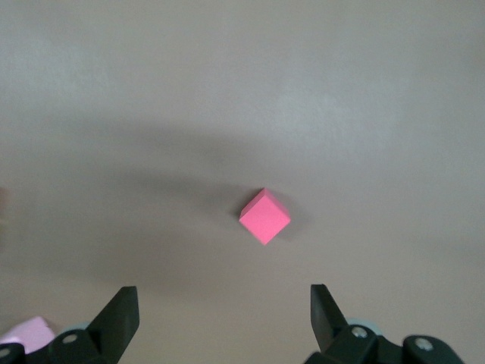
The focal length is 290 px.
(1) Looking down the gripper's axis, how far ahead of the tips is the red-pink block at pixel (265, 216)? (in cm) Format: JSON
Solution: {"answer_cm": 30.6}
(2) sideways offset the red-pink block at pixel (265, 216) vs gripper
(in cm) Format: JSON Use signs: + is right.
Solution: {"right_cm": 4.8}
